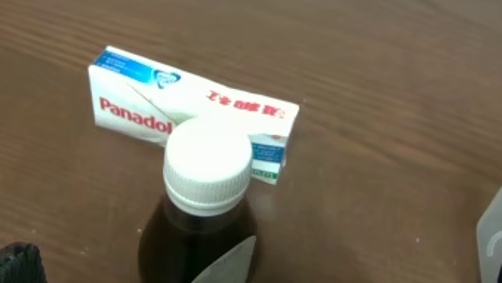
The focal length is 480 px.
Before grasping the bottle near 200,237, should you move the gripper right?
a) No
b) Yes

a)

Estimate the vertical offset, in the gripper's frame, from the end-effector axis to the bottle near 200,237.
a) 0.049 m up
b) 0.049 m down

b)

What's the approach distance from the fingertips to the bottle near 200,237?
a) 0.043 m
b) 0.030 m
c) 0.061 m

c)

